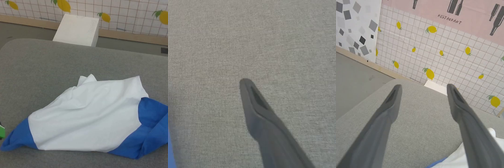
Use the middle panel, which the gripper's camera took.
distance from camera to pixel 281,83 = 20.7 cm
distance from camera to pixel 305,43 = 23.1 cm
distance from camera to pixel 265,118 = 8.7 cm
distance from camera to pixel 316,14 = 25.4 cm
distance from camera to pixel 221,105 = 19.6 cm
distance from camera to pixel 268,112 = 9.1 cm
